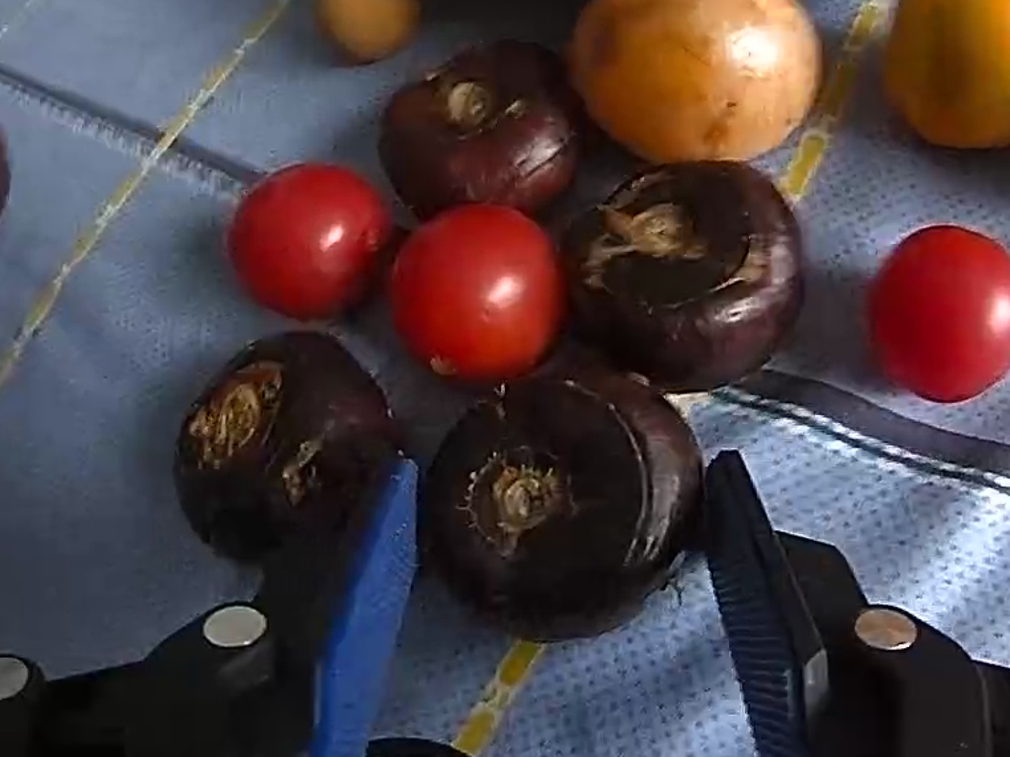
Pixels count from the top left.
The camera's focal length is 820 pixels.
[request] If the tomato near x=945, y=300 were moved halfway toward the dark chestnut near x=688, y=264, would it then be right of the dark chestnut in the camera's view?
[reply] yes
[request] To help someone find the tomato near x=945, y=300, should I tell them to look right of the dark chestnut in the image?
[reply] yes
